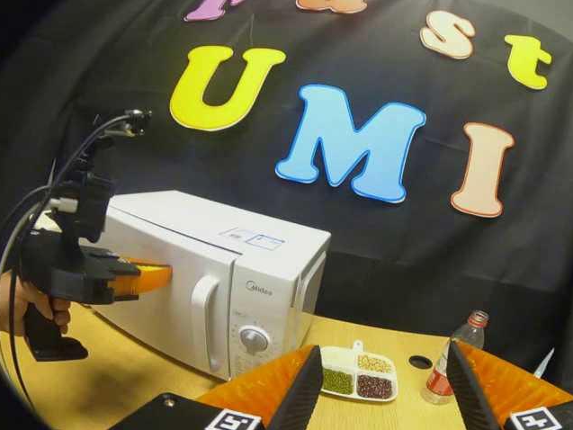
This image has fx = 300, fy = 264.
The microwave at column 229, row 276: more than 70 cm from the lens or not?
no

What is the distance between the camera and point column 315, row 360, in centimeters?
approximately 12.9 cm

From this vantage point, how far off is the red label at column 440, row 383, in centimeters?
approximately 32.8 cm

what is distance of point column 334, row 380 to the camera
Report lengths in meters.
approximately 0.388 m

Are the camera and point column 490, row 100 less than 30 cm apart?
no

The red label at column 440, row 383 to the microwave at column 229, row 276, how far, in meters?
approximately 0.364 m

